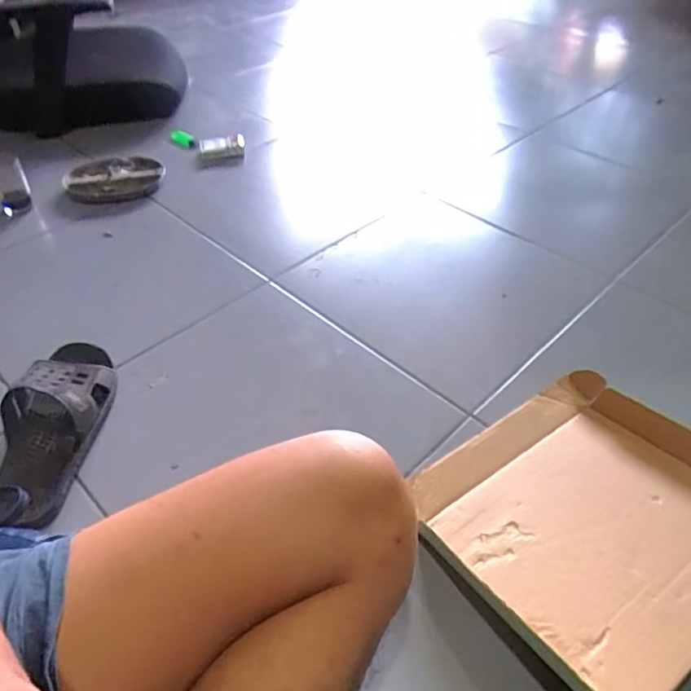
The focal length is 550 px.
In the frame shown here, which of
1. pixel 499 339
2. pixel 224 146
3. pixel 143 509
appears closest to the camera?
pixel 143 509

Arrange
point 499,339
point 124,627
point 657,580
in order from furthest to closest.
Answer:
point 499,339, point 657,580, point 124,627

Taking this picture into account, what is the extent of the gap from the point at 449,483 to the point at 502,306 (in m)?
0.37

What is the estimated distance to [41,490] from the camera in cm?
61.0

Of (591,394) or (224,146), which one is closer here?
(591,394)

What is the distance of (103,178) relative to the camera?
112.4 centimetres

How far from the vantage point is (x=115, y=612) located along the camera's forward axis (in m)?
0.38

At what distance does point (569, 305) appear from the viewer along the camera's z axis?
0.91 meters

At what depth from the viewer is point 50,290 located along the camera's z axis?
1.03 m

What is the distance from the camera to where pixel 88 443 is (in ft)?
2.19

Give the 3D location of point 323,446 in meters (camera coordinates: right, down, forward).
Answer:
(-0.016, 0.077, 0.419)

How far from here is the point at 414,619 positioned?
0.53 meters

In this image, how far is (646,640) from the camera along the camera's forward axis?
48.3 centimetres

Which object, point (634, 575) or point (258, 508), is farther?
point (634, 575)

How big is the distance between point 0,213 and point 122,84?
0.53m

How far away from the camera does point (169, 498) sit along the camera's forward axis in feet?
1.40

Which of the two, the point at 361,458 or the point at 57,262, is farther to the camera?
the point at 57,262

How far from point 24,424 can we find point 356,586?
488 millimetres

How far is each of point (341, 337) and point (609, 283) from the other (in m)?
0.46

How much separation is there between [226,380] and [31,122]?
101.7 cm

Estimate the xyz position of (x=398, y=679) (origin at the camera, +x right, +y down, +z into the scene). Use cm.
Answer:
(4.8, 30.6, 50.6)

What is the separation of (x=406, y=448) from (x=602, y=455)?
9.07 inches

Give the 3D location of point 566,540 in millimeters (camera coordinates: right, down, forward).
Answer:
(228, 202, 572)
